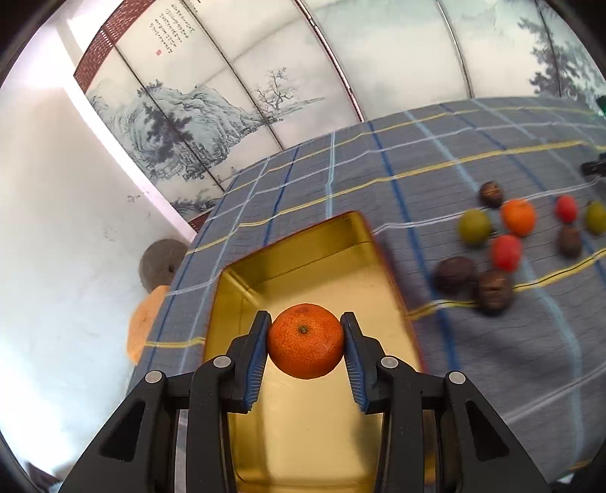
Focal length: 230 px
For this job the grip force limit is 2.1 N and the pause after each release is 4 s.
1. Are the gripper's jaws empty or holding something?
holding something
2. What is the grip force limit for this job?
2.1 N
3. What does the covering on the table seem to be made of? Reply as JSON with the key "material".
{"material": "fabric"}
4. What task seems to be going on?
putting fruit into a gold box
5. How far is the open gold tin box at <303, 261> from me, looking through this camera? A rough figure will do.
~27 centimeters
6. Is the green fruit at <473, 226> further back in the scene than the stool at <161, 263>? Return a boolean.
false
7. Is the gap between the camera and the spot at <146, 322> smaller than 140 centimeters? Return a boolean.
true
